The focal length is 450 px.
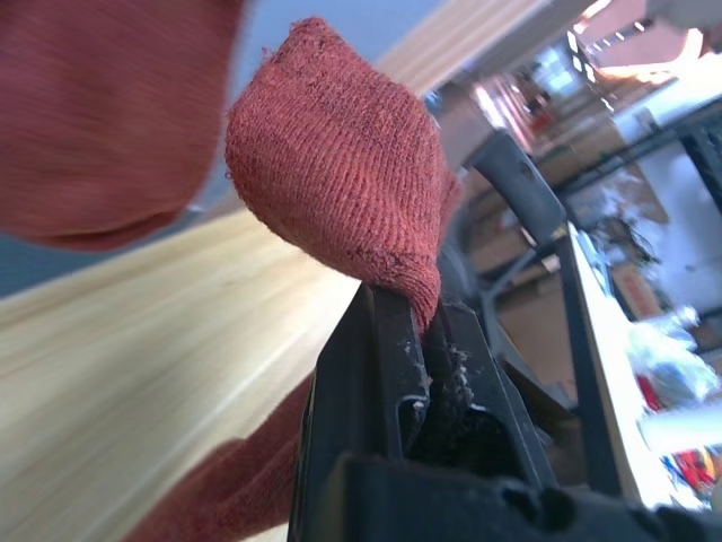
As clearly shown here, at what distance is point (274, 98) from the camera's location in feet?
0.27

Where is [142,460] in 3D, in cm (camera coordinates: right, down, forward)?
(-10.5, 9.2, 21.2)

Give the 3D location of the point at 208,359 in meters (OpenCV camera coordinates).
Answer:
(-0.092, 0.055, 0.266)

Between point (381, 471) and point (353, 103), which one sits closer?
point (381, 471)

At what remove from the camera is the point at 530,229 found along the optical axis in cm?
132.8

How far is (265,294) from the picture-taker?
0.33 meters

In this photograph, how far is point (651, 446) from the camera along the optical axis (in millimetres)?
798

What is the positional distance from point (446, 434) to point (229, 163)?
58 mm

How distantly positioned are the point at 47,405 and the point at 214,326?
0.10 m

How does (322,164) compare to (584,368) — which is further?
(584,368)

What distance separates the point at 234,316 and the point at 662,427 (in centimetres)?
84.3

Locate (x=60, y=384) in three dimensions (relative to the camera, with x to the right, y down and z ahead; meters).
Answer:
(-0.140, 0.054, 0.204)

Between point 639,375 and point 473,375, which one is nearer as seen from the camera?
point 473,375

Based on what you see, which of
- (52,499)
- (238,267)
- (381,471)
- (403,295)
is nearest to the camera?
(381,471)

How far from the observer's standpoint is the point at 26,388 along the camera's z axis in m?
0.19

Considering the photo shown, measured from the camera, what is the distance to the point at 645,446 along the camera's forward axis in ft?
2.59

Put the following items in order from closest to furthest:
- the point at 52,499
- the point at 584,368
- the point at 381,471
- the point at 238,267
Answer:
the point at 381,471
the point at 52,499
the point at 238,267
the point at 584,368

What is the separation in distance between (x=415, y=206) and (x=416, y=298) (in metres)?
0.02

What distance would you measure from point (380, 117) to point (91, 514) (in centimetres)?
20.5

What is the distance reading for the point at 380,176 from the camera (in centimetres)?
8.2

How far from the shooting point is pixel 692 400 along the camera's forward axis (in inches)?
38.42

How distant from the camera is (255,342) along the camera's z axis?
296 millimetres
